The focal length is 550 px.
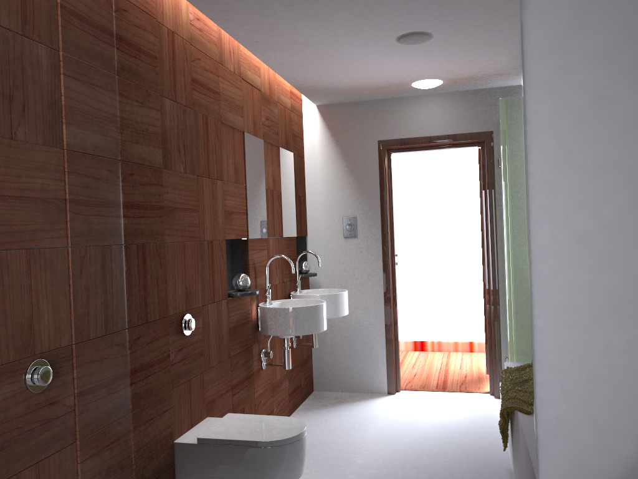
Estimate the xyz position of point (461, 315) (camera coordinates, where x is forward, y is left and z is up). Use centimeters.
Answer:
(177, -46, -24)

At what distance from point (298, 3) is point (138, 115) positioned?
0.71m

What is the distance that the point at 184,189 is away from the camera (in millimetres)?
2015

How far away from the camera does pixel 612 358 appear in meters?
1.68

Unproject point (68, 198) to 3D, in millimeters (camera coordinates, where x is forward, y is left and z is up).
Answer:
(1800, 817, 135)

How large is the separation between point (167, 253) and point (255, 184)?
427 millimetres

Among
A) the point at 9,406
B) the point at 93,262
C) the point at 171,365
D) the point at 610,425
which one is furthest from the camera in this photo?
the point at 171,365

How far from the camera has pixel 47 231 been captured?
5.63 ft

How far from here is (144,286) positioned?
2066mm

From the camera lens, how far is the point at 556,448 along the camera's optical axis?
5.65ft

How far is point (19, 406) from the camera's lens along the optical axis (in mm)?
1585

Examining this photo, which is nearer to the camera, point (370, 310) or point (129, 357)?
point (370, 310)

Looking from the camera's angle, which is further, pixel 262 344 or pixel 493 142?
pixel 262 344

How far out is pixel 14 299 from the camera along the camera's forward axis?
1.58 m

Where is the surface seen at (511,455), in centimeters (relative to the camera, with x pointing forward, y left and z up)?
(174, -60, -68)

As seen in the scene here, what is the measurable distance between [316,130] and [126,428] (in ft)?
4.25

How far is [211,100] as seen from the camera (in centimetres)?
198

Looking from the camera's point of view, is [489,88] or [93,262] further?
[93,262]

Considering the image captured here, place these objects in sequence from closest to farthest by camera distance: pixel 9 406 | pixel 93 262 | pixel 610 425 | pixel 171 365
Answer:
pixel 9 406 → pixel 610 425 → pixel 93 262 → pixel 171 365

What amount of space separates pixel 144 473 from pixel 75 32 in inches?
63.0

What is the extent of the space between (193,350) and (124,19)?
1258 millimetres

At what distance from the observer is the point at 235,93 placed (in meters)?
1.96

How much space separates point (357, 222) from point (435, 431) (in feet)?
2.39
